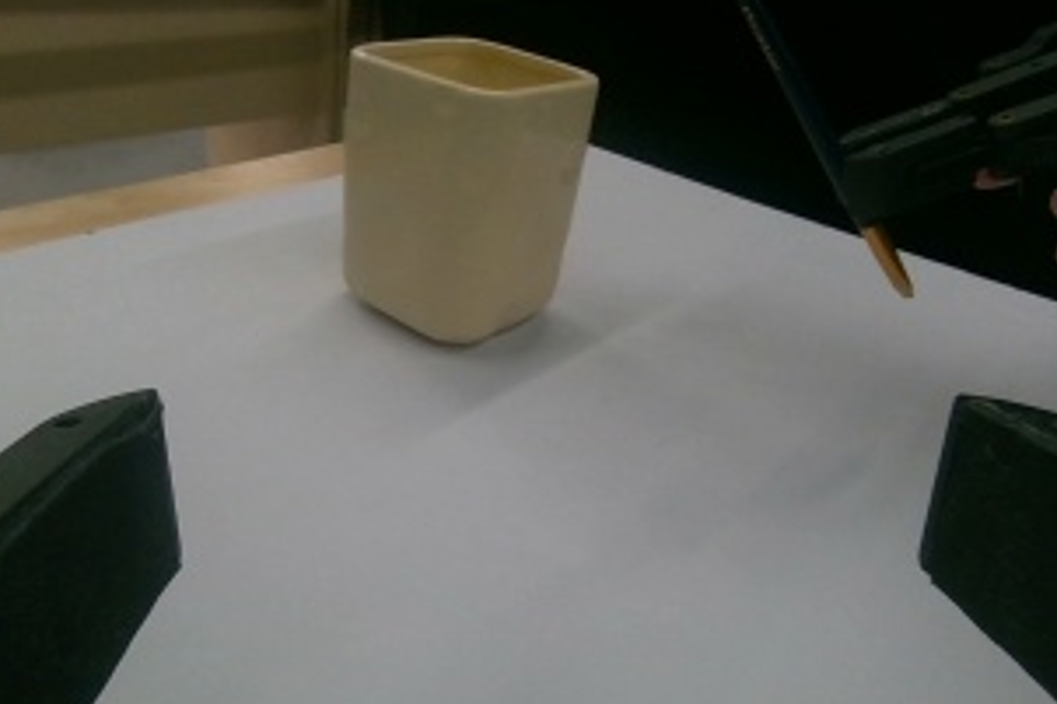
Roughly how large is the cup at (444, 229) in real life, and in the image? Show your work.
True span ≈ 13.9 cm
Opposite edges: (425, 335), (480, 39)
Span in pixels = √((480 - 425)² + (335 - 39)²) = 301 px
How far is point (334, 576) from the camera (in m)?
0.224
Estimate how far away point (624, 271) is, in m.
0.420
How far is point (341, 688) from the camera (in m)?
0.194
